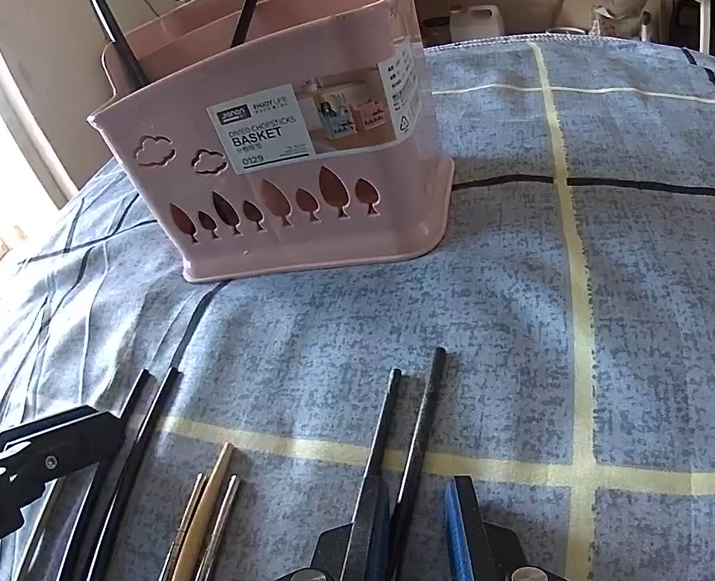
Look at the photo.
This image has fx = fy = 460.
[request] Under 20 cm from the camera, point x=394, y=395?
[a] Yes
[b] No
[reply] [a] Yes
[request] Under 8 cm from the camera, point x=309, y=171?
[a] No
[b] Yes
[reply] [a] No
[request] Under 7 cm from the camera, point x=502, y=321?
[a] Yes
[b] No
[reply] [b] No
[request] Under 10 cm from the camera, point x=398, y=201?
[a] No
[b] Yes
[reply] [a] No
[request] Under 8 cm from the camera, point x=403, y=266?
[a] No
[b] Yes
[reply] [a] No
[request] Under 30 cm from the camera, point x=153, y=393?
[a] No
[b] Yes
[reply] [b] Yes
